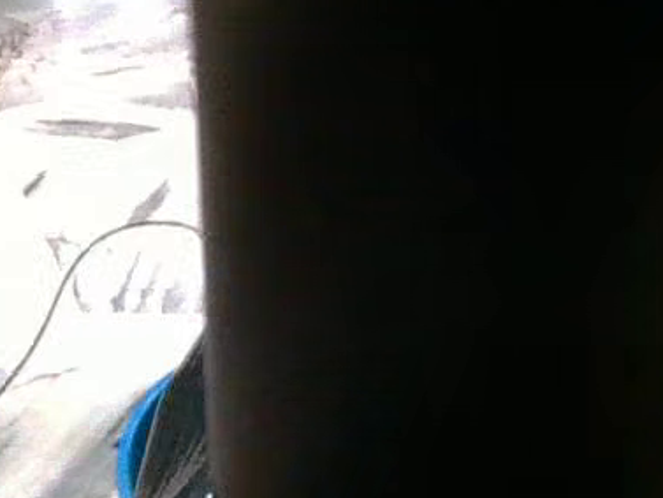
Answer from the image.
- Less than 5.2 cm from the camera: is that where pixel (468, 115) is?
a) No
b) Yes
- a
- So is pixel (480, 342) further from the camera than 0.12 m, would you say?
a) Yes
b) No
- b
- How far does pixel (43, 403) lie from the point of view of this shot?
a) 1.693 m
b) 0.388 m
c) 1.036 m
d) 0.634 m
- c
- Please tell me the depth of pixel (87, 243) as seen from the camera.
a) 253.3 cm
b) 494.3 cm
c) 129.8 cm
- c
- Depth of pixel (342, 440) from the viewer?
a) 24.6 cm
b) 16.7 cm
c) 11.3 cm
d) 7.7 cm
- d
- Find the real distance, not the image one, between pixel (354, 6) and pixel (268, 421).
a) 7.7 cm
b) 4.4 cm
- b
